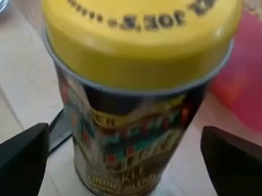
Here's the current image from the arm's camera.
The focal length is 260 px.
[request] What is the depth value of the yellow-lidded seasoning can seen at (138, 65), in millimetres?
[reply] 51mm from the camera.
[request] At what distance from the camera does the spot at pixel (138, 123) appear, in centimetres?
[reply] It's about 7.3cm away.
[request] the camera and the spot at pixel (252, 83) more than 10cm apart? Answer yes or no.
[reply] Yes
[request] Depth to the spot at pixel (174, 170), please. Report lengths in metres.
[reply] It's roughly 0.148m from the lens.
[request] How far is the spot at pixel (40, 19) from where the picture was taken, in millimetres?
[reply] 212mm, roughly.
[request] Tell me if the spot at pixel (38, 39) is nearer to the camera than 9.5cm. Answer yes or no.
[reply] No
